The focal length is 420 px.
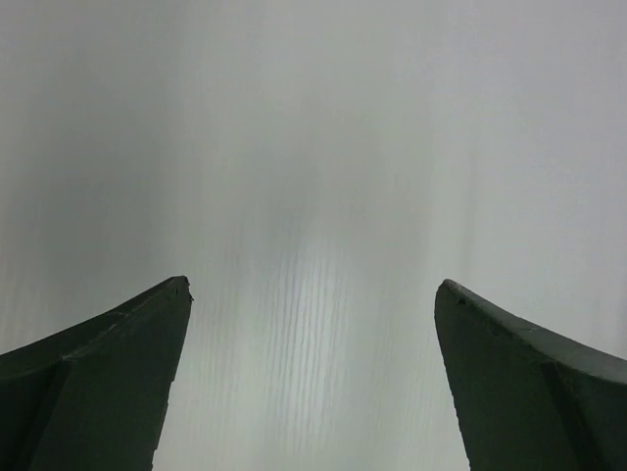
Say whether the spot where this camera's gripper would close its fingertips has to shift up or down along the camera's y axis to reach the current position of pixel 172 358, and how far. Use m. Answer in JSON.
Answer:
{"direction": "down", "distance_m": 0.020}

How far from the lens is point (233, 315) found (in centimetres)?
26.1

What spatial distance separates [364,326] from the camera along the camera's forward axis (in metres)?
0.298

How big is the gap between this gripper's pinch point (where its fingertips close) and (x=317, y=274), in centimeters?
13.5

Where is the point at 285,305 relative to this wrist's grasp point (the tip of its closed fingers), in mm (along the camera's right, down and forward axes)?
(-16, 26, 126)

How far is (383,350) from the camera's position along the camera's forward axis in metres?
0.304

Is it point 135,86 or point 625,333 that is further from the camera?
point 625,333

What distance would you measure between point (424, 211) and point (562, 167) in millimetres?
161

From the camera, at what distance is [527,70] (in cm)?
36.7

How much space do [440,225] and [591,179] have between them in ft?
0.606

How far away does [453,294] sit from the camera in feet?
0.427

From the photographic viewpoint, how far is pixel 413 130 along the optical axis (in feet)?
1.041

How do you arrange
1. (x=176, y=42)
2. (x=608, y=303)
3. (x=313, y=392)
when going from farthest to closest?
(x=608, y=303) → (x=313, y=392) → (x=176, y=42)

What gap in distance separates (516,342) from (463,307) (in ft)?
0.100

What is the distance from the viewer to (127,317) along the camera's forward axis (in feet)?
0.346

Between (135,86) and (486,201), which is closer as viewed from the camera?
(135,86)

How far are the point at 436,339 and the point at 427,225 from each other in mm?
87

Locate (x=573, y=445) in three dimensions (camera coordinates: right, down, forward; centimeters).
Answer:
(4.3, 3.5, 7.0)

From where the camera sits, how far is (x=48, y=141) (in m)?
0.223

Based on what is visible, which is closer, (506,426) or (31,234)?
(506,426)

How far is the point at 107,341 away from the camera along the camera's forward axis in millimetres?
92

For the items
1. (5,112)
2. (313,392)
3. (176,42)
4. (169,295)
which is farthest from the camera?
(313,392)

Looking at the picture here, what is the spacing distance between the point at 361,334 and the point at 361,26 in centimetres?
21.8

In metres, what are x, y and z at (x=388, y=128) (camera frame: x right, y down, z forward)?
(0.054, -0.078, 0.308)

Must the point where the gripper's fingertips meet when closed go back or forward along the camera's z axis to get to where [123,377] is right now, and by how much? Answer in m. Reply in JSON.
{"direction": "back", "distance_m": 0.050}

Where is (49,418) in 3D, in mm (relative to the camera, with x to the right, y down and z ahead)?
(-46, 31, 72)

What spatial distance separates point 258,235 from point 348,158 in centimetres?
8.4
